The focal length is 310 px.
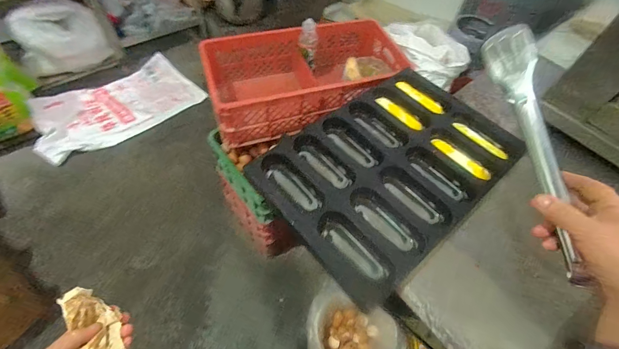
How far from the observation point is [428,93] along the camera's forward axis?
0.882m

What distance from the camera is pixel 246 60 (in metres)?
1.119

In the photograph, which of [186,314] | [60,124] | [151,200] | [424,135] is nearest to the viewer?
[424,135]

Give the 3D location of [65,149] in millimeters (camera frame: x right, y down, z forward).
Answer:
(-1305, -133, 1631)

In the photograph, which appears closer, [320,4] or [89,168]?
[89,168]

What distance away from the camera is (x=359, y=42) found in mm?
1226

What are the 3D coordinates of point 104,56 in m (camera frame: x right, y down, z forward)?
(-1.268, -0.728, 1.885)

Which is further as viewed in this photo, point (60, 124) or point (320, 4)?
point (320, 4)

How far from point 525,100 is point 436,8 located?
2.375m

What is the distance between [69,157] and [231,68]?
1.148m

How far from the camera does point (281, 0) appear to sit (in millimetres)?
2252

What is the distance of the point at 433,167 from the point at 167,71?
189.9cm

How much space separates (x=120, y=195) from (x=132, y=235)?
25.7cm

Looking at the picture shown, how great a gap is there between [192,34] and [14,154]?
1346 millimetres

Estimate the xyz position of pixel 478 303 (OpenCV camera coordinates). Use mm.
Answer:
(343, 261, 620)

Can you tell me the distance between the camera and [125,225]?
1.441 metres

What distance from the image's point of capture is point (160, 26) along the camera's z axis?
209.5cm

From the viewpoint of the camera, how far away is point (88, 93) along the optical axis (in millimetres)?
1803

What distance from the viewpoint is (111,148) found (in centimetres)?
169.2

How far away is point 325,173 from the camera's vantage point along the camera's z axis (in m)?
0.742

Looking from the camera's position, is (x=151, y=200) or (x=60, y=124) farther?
(x=60, y=124)

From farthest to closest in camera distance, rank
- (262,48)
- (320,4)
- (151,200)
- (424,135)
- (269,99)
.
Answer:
(320,4) > (151,200) > (262,48) > (269,99) > (424,135)

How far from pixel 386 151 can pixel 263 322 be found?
2.949 feet
